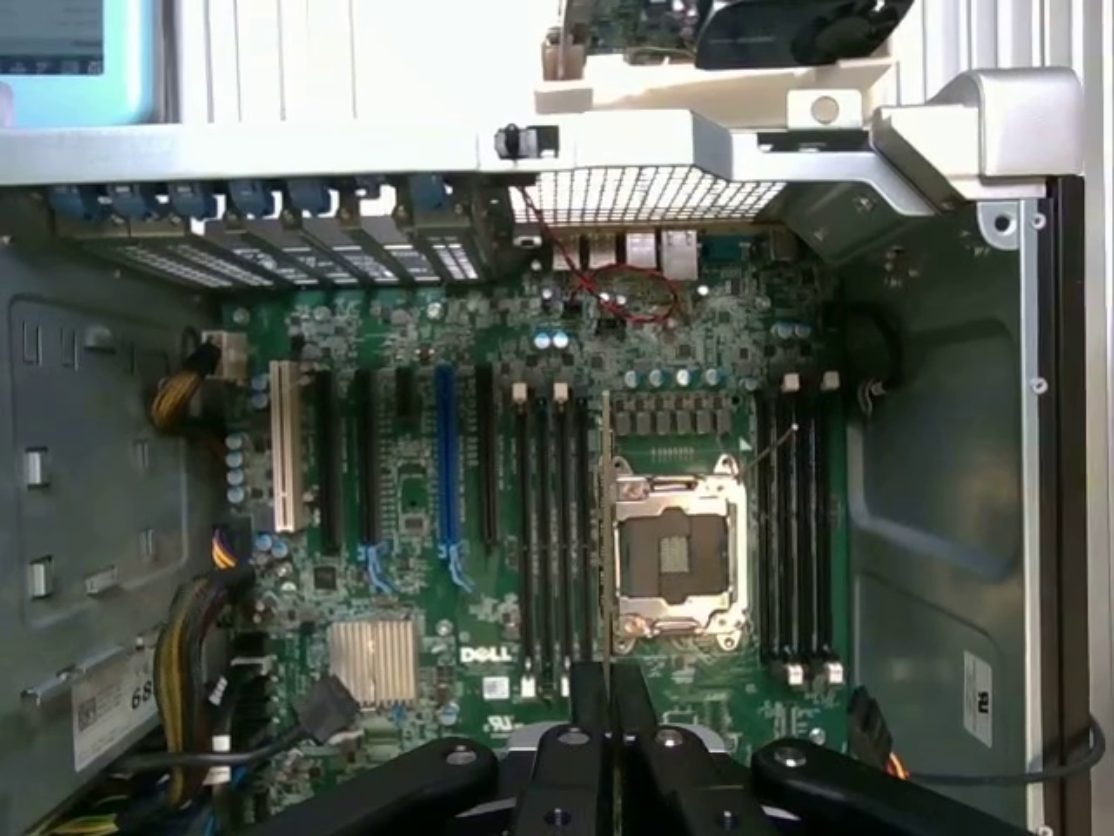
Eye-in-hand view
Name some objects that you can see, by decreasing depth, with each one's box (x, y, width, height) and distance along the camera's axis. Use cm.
1. green motherboard: [223, 233, 625, 577], 35.9 cm
2. silver CPU socket: [613, 455, 135, 196], 35.8 cm
3. black memory slot: [555, 402, 21, 262], 35.8 cm
4. black memory slot: [755, 394, 27, 268], 35.8 cm
5. black memory slot: [515, 404, 21, 263], 35.7 cm
6. black memory slot: [794, 395, 22, 263], 35.6 cm
7. black memory slot: [574, 399, 20, 263], 35.6 cm
8. black memory slot: [813, 394, 24, 261], 35.6 cm
9. black memory slot: [773, 395, 24, 263], 35.5 cm
10. black memory slot: [353, 369, 28, 176], 35.5 cm
11. black memory slot: [534, 397, 21, 289], 35.5 cm
12. black memory slot: [475, 364, 23, 186], 35.4 cm
13. black memory slot: [312, 369, 31, 185], 35.3 cm
14. blue expansion slot: [435, 366, 38, 224], 35.3 cm
15. light blue screen device: [0, 0, 158, 127], 33.5 cm
16. black cooling fan: [696, 0, 218, 70], 31.6 cm
17. black power cable: [118, 726, 190, 46], 29.1 cm
18. black power cable: [910, 716, 197, 71], 20.3 cm

